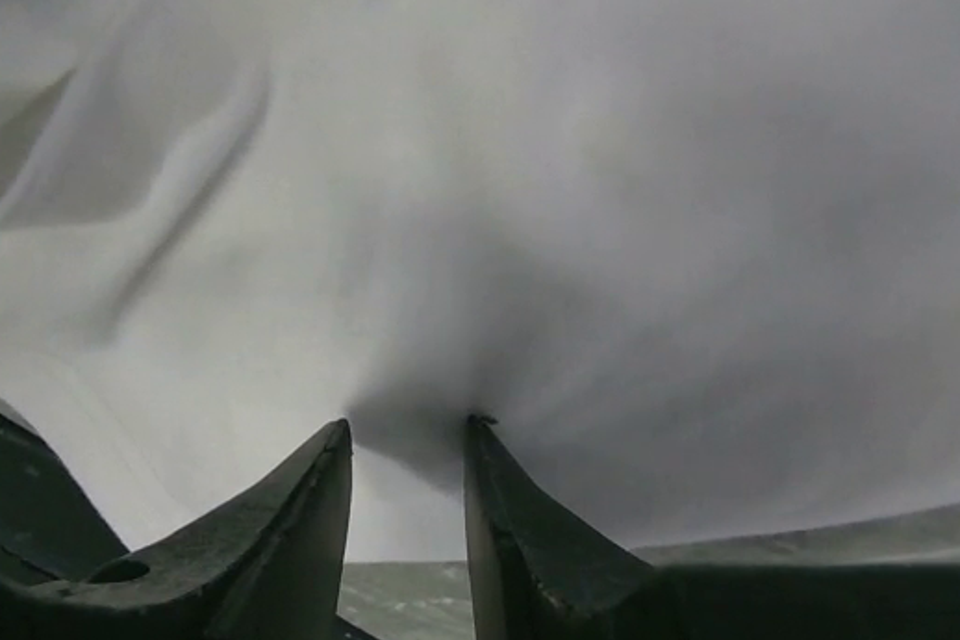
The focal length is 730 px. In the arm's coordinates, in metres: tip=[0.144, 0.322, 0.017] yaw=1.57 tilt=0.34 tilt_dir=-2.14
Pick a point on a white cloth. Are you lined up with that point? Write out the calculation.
White cloth: at (566, 184)
Where the gripper would land: (406, 436)
Error right in the image ≈ 0.027 m
Error up in the image ≈ 0.061 m
Image right, in the arm's axes = (cos(yaw), sin(yaw)) = (cos(1.57), sin(1.57)) = (0.001, 1.000)
Image up, in the arm's axes = (-sin(yaw), cos(yaw)) = (-1.000, 0.001)
Move = error right × image right + error up × image up = 0.027 × (0.001, 1.000) + 0.061 × (-1.000, 0.001) = (-0.061, 0.027) m
Goal = tip + move = (0.144, 0.322) + (-0.061, 0.027) = (0.083, 0.349) m
Length of the move = √((-0.061)² + 0.027²) = 0.067 m
Lined up (within 0.02 m)? 0.067 ≥ 0.02, so no
